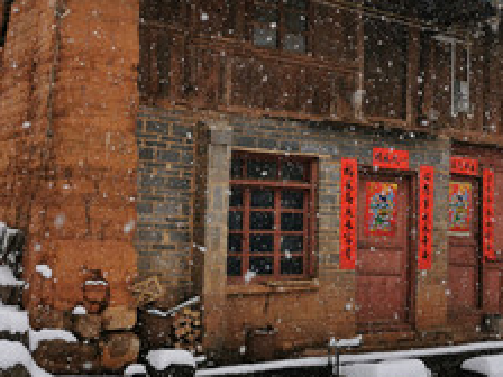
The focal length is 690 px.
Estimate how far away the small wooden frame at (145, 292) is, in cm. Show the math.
Endpoints: (132, 297), (164, 286)
Physical size: about 32.5 cm
Size in pixels = sqrt((164 - 132)^2 + (297 - 286)^2) = 34 px
Depth = focal length * physical size / size in pixels = 690 * 32.5 / 34 = 659.6 cm
